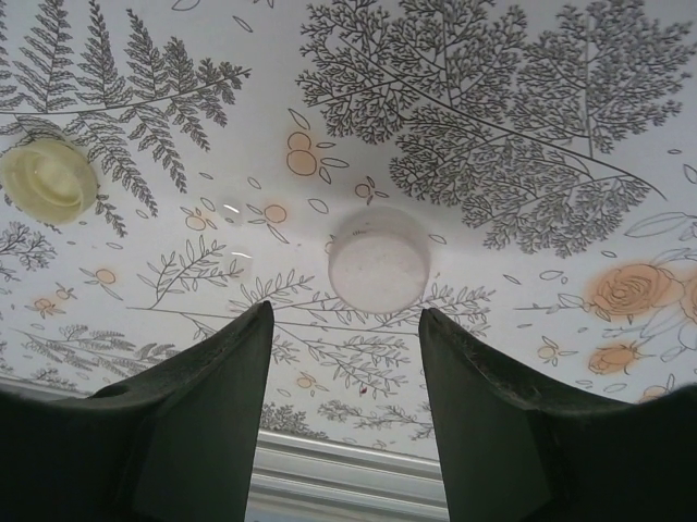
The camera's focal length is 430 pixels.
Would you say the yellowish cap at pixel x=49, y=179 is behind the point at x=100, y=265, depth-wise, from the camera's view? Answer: no
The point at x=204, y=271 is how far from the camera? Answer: 0.19 m
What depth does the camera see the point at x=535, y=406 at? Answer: 0.06 m
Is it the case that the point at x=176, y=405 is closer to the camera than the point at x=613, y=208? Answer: yes
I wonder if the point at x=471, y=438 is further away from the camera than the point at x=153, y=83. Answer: no
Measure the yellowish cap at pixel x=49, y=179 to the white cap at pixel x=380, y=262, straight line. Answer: 0.13 m
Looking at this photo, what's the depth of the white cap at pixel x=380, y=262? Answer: 0.16 m
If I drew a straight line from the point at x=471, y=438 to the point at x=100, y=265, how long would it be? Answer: 0.17 m
